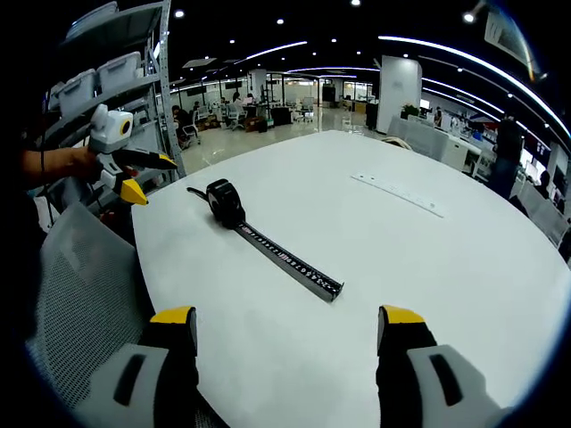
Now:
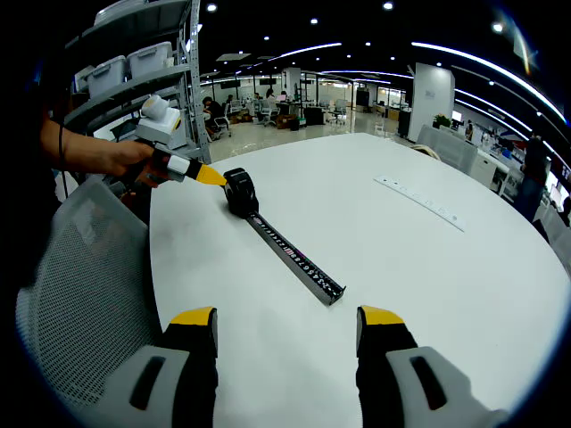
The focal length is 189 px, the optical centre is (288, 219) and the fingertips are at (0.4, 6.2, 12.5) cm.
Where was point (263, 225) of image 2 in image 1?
[253, 233]
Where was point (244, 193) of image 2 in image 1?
[231, 205]
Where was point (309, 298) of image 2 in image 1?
[308, 297]
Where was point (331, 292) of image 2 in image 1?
[331, 289]
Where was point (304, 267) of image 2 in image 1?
[301, 270]
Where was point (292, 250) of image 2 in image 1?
[286, 255]
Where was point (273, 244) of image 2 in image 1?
[266, 251]
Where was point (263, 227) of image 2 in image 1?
[253, 236]
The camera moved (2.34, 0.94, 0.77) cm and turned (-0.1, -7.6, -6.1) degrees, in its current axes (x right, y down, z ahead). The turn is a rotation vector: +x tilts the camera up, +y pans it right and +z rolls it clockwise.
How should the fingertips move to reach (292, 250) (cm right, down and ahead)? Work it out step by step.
Same point in image 1: (286, 255)
Lens distortion: small
Without the rotation = (286, 255) rotated by (0.1, 7.6, 6.1) degrees = (307, 256)
Shift in x = 307 - 292 = 15 px
Pixels from centre = 307 - 288 = 19 px
Depth = (focal length * move right - pixels from centre * move ahead) / shift = (189 * 2.34 - 19 * 0.77) / 15 = (442.26 - 14.63) / 15 = 427.63 / 15 = 28.5 cm
Right of the camera = (x - centre x) * depth / focal length = (292 - 288) * 28.5 / 189 = 0.6 cm
Down from the camera = (y - centre y) * depth / focal length = (250 - 219) * 28.5 / 189 = 4.7 cm
From the fingertips = (right, down, depth) - fingertips = (0.6, 4.7, 28.5) - (0.4, 6.2, 12.5) = (0.2, -1.5, 16.0) cm
Between the fingers? no
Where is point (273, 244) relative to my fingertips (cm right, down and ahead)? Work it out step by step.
Same point in image 1: (266, 251)
Lens distortion: small
Without the rotation = (266, 251) rotated by (0.1, 7.6, 6.1) degrees = (288, 249)
Shift in x = 288 - 273 = 15 px
Pixels from centre = 288 - 288 = 0 px
Depth = (focal length * move right - pixels from centre * move ahead) / shift = (189 * 2.34 - 0 * 0.77) / 15 = (442.26 - 0) / 15 = 442.26 / 15 = 29.5 cm
Right of the camera = (x - centre x) * depth / focal length = (273 - 288) * 29.5 / 189 = -2.3 cm
Down from the camera = (y - centre y) * depth / focal length = (244 - 219) * 29.5 / 189 = 3.9 cm
From the fingertips = (right, down, depth) - fingertips = (-2.3, 3.9, 29.5) - (0.4, 6.2, 12.5) = (-2.7, -2.3, 17.0) cm
Between the fingers? no
